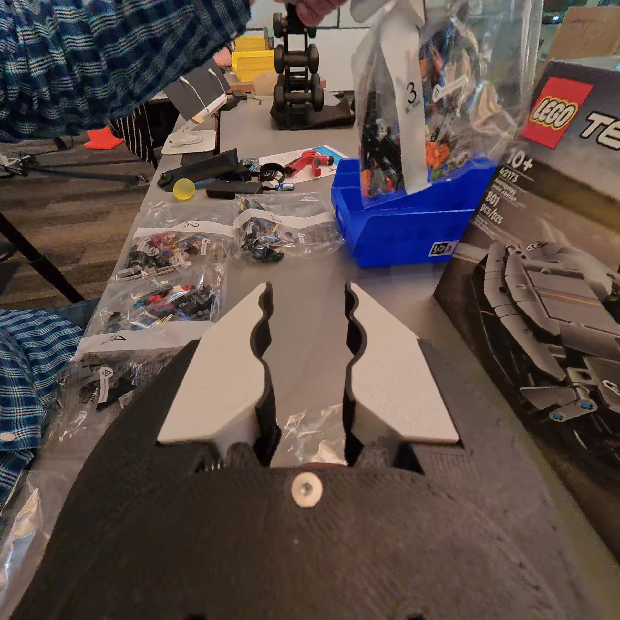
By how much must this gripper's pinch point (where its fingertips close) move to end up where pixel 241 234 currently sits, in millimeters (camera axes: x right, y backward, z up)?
(-126, -322, 123)

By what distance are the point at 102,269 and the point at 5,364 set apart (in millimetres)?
1557

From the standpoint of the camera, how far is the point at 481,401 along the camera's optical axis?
7.1 centimetres

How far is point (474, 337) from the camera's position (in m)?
0.313

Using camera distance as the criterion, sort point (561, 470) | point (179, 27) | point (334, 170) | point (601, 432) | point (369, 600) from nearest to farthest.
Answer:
point (369, 600), point (601, 432), point (561, 470), point (179, 27), point (334, 170)

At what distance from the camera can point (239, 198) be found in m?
0.572

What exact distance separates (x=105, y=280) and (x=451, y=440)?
1848 millimetres

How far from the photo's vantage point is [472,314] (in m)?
0.309

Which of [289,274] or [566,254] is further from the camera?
[289,274]

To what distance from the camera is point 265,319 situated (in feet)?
0.335

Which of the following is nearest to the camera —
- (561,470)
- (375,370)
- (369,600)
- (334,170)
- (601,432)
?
(369,600)

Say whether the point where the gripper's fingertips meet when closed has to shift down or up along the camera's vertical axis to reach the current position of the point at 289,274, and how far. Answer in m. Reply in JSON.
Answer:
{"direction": "up", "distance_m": 0.044}

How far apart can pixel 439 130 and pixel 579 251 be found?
8.60 inches

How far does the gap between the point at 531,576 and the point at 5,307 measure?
204.6 centimetres

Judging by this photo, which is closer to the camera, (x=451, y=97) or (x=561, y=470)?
(x=561, y=470)

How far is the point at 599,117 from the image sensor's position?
0.557 ft

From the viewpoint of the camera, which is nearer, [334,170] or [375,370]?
[375,370]

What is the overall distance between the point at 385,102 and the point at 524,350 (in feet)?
1.061

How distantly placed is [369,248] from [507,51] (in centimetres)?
24.0

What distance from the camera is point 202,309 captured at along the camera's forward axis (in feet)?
1.225

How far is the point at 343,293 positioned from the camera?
40.3 cm

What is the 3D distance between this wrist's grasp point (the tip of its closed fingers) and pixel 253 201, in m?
0.474

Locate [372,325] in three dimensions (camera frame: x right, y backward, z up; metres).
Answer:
(0.024, -0.099, -0.006)

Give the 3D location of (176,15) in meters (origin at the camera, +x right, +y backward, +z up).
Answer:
(-0.142, -0.277, 0.314)

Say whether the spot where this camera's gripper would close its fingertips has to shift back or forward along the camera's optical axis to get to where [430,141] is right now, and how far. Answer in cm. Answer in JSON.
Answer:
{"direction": "forward", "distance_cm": 17.5}

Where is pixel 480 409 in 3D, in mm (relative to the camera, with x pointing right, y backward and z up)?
(45, -69, -27)

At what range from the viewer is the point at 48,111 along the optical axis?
0.318 metres
